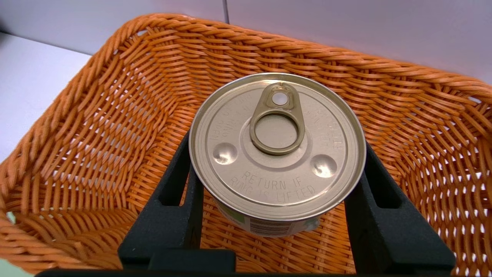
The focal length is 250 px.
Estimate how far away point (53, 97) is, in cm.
29.3
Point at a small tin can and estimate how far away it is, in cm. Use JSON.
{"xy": [277, 142], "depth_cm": 9.4}
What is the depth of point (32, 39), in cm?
33.8
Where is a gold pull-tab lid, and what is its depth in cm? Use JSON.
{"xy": [279, 102], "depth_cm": 10.2}
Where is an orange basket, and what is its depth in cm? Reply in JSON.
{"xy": [82, 168], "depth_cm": 18.2}
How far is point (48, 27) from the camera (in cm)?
30.4
